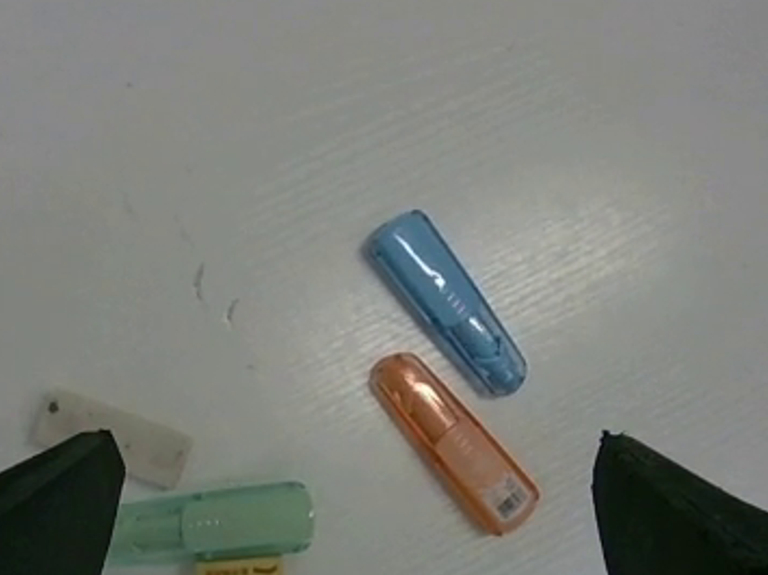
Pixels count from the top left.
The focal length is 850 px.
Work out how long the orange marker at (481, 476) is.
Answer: 8.6cm.
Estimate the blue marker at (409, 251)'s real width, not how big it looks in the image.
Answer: 2.5cm.
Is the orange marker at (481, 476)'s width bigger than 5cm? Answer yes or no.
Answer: No.
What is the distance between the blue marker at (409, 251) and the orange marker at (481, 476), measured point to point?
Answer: 9.3cm.
